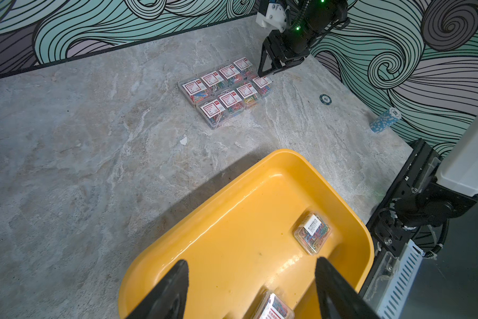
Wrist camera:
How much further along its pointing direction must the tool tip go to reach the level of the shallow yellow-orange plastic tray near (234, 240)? About 16.6 centimetres.
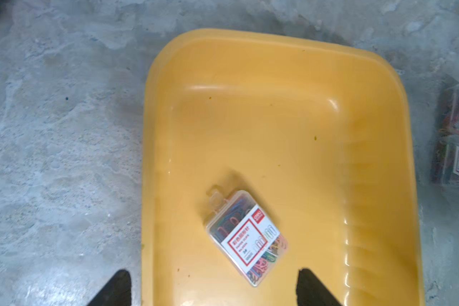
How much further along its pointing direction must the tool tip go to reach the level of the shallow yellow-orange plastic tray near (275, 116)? About 18.9 centimetres.
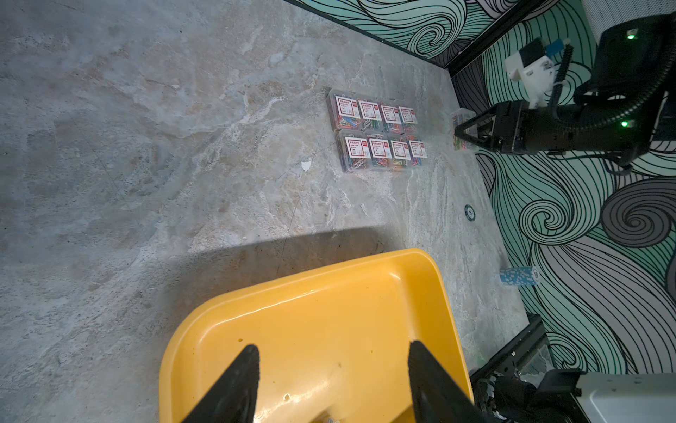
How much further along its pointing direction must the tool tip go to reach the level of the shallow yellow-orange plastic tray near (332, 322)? About 16.2 centimetres.
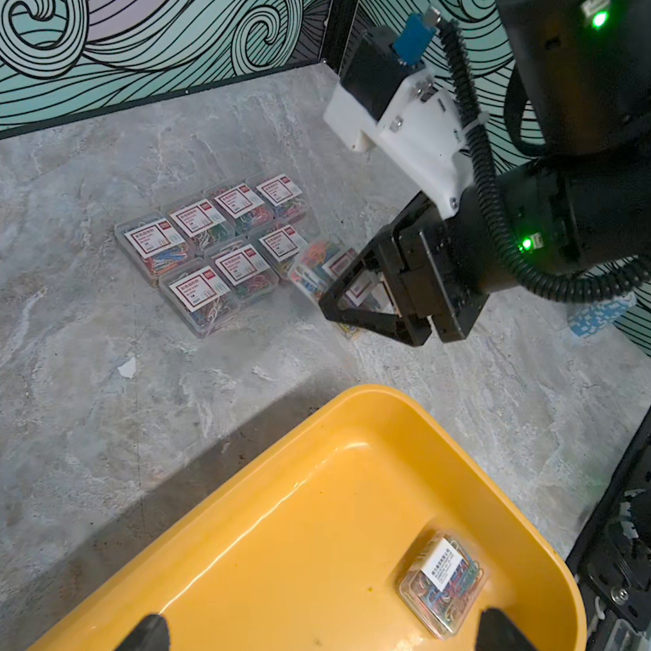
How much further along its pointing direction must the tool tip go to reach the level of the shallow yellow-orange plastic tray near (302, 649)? About 13.6 centimetres.
